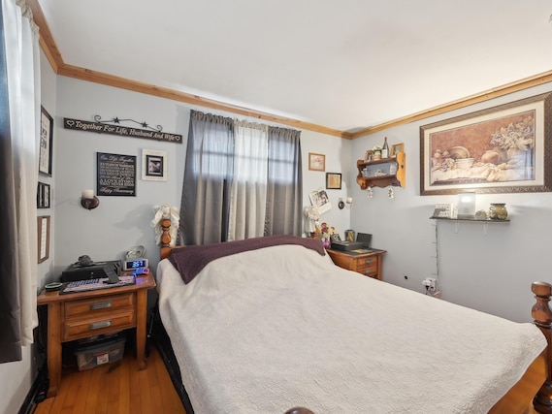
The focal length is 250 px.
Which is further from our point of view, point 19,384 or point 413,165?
point 413,165

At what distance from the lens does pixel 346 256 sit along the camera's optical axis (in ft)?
9.89

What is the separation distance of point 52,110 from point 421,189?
358cm

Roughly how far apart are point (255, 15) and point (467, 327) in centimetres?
216

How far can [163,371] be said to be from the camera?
73.6 inches

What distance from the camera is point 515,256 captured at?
2198 mm

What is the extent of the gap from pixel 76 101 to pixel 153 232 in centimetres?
126

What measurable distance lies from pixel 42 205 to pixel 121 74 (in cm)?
122

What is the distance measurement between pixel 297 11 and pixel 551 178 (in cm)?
237

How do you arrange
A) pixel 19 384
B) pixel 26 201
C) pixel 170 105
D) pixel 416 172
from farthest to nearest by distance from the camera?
pixel 416 172, pixel 170 105, pixel 19 384, pixel 26 201

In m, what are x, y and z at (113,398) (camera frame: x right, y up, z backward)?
(-1.02, -1.21, -1.59)

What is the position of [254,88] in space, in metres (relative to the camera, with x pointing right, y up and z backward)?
(-0.20, 1.10, -2.33)

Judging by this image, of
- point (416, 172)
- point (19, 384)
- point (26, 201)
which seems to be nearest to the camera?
point (26, 201)

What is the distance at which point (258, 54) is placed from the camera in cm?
180

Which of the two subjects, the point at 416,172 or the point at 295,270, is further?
the point at 416,172

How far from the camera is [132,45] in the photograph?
5.65ft

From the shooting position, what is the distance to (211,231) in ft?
8.57

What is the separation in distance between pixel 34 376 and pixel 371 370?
2.11 meters

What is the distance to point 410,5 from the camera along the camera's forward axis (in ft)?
4.39

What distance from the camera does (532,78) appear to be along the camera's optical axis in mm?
2053

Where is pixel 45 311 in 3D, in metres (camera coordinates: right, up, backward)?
(-1.72, -0.78, -1.90)

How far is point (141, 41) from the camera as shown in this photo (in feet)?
5.51

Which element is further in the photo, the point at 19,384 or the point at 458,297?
the point at 458,297
